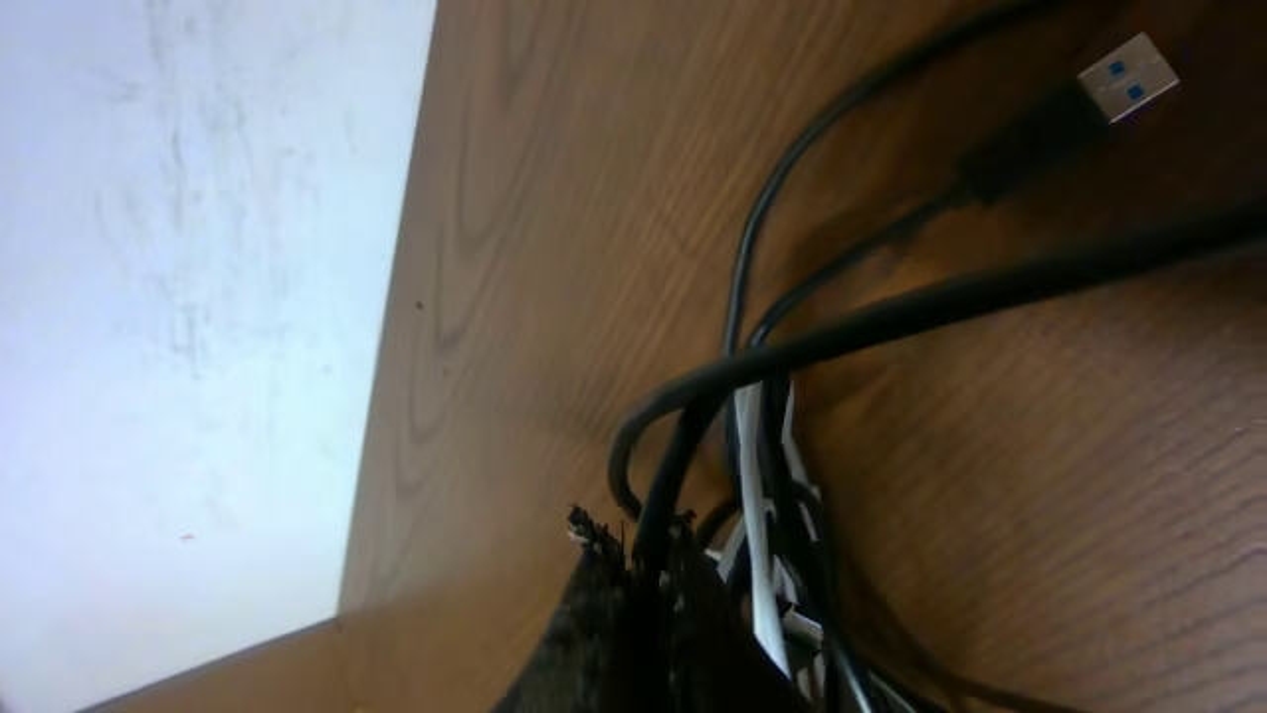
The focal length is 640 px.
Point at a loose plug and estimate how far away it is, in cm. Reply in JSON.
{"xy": [1125, 80], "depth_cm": 13.2}
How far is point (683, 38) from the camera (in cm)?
23.0
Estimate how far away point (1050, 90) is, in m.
0.143
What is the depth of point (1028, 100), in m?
0.146
